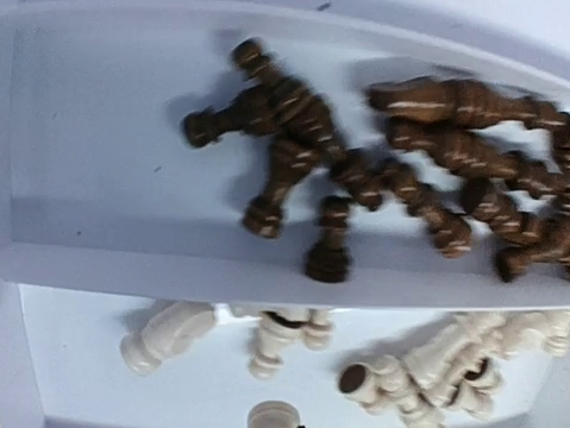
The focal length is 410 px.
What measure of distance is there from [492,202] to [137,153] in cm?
12.4

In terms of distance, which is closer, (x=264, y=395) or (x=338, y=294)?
(x=338, y=294)

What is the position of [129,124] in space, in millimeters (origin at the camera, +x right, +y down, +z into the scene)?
(-51, -30, 126)

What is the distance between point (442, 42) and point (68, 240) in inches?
5.48

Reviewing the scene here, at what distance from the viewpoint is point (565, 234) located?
0.472 feet

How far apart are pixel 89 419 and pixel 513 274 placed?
0.632ft

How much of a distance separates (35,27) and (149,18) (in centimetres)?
4.2

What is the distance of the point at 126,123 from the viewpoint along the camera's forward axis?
12.6 centimetres

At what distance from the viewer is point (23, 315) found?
0.137 m

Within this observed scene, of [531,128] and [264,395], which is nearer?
[531,128]

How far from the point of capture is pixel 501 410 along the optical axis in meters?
0.182

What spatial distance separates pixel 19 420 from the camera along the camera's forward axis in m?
0.127

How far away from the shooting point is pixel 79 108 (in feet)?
0.402

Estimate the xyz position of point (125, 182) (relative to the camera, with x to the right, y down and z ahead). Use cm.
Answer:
(-5.4, -1.1, 13.1)

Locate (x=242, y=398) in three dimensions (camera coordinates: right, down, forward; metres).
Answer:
(-0.018, 0.077, 0.158)

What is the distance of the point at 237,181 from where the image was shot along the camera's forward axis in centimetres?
13.5

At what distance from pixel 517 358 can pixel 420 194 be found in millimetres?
112

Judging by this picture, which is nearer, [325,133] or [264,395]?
[325,133]

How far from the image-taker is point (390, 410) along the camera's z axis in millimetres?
169

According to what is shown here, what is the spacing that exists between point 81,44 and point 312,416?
0.570 ft

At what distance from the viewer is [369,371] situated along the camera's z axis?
0.502ft
